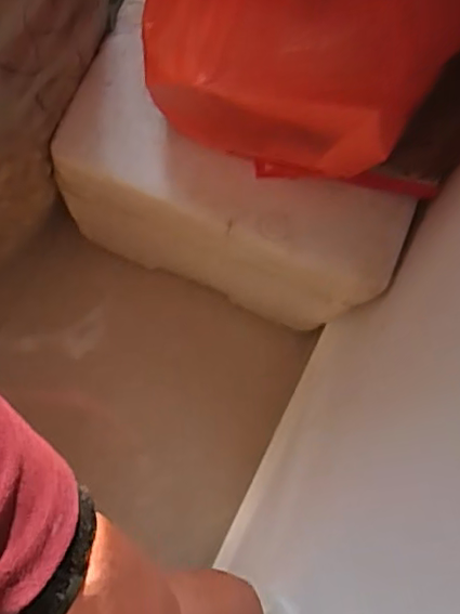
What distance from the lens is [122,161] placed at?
586 mm

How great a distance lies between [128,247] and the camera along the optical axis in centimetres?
79.7

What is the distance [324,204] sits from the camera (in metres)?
0.605

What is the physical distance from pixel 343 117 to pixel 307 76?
4.5cm

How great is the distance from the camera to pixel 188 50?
1.601 ft

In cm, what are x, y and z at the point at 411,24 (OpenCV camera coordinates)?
(13.2, -20.7, 47.1)

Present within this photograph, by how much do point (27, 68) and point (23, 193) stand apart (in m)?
0.142

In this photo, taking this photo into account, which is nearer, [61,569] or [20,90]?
[61,569]

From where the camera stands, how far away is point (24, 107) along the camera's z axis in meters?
0.520

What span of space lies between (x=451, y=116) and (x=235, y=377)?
42.4 cm

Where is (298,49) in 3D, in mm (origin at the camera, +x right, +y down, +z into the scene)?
(52, -196, 482)

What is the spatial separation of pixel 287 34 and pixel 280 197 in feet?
0.526

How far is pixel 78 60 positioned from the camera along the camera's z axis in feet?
1.885

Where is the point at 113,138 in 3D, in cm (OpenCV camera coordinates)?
(-10.9, -15.9, 58.8)

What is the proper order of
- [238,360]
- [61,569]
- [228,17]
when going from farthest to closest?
[238,360] > [228,17] > [61,569]

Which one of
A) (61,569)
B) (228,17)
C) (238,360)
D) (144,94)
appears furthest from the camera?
(238,360)

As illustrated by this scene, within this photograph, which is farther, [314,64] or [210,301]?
[210,301]

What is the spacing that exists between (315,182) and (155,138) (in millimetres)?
155

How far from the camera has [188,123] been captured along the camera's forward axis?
56.1 centimetres

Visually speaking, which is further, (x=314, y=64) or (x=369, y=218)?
(x=369, y=218)

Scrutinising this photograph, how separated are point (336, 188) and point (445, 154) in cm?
10.0

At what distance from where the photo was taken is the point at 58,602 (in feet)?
0.887

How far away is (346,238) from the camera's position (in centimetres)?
59.4
